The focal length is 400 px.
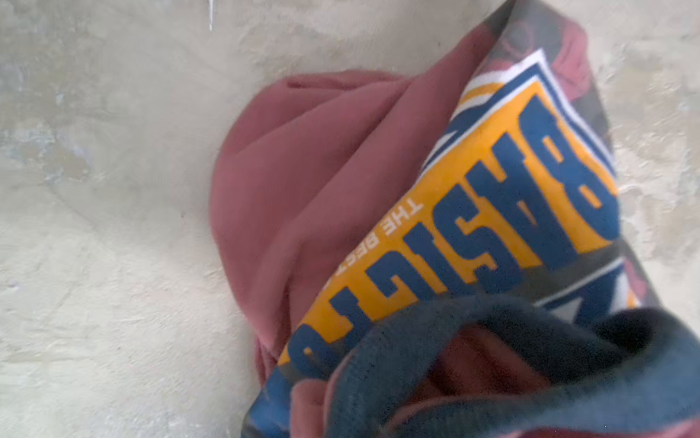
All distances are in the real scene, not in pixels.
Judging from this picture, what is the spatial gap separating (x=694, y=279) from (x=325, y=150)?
0.613ft

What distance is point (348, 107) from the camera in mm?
136

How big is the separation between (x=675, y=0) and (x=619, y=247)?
14.6 cm

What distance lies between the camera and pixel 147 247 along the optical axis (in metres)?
0.157

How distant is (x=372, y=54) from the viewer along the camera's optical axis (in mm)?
171

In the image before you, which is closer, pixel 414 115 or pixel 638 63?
pixel 414 115

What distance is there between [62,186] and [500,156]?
159 mm

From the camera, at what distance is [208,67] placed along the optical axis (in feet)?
0.531

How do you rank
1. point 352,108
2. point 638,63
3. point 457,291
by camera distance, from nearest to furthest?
point 457,291 → point 352,108 → point 638,63

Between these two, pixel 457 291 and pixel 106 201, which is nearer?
pixel 457 291

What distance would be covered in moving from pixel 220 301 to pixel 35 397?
7.9 centimetres

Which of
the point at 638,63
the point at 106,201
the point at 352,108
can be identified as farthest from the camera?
the point at 638,63

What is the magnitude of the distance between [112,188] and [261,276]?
0.251ft

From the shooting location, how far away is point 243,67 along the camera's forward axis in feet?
0.538

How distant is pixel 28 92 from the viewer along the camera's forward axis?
0.152m

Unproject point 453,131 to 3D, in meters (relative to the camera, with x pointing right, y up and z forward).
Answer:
(0.029, 0.023, 0.116)

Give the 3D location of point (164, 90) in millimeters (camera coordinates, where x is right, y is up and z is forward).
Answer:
(-74, 47, 159)

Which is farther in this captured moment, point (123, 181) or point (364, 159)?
point (123, 181)

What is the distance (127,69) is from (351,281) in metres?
0.122

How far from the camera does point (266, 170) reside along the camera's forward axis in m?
0.137

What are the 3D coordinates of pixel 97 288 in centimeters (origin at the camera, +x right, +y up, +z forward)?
(-10.0, -2.6, 15.4)

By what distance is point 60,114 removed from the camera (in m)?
0.154

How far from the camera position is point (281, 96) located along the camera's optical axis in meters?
0.149
